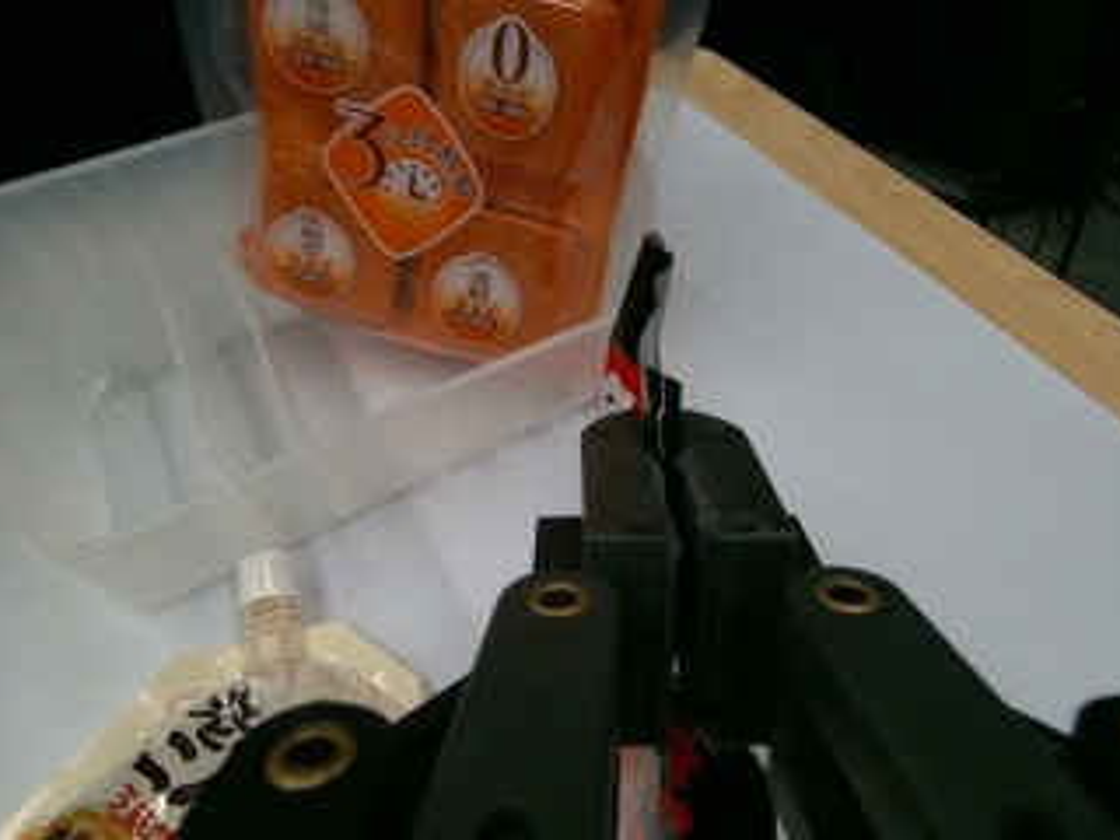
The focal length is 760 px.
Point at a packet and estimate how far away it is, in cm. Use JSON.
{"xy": [467, 113], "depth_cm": 26.0}
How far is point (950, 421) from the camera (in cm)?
30.3
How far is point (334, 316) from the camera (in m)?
0.31
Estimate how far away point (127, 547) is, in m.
0.23
